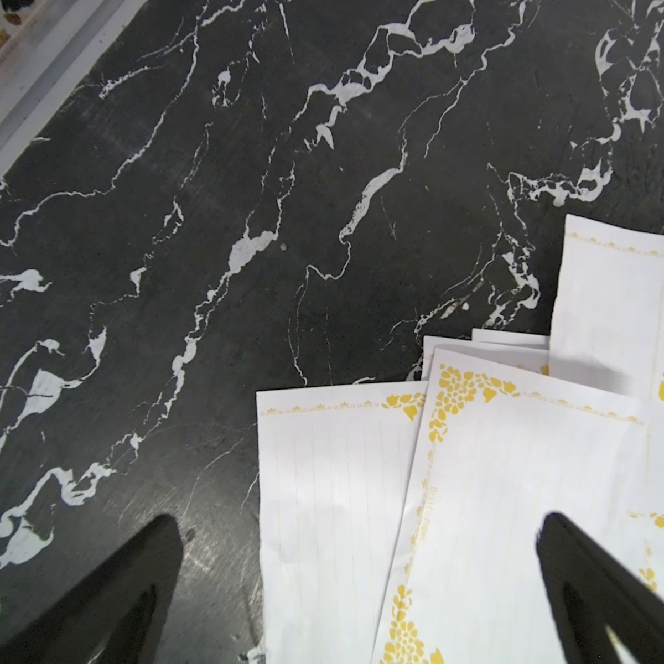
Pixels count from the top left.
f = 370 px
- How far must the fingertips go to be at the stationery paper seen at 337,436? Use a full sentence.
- The separation between the fingertips and the stationery paper seen at 337,436 measures 3.3in.
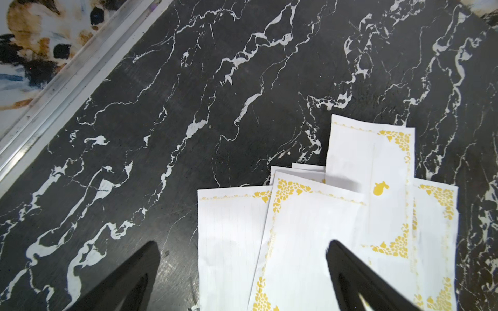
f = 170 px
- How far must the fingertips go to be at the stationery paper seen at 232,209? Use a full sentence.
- The separation between the fingertips and the stationery paper seen at 232,209 measures 3.8in.
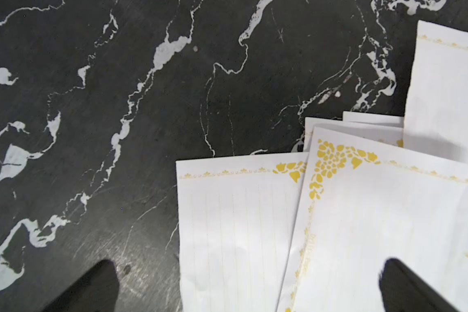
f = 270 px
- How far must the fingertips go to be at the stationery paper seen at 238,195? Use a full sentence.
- The separation between the fingertips and the stationery paper seen at 238,195 measures 3.0in.
